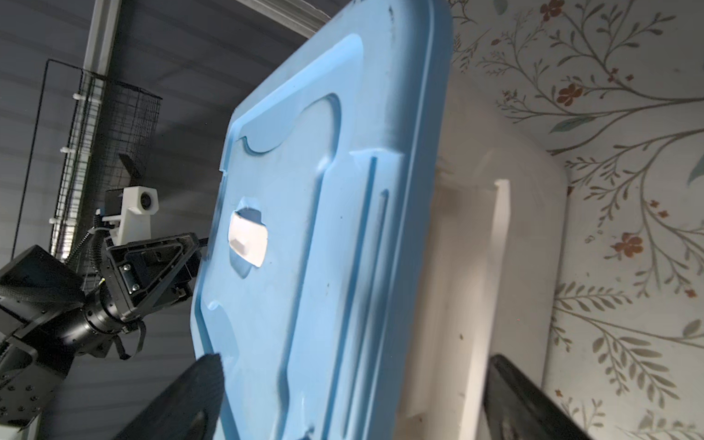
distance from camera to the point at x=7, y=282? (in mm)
314 mm from the camera.

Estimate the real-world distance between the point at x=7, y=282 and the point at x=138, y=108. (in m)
~0.363 m

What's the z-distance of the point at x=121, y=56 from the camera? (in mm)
Looks like 535 mm.

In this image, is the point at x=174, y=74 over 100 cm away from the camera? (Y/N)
N

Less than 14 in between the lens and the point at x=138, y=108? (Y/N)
N

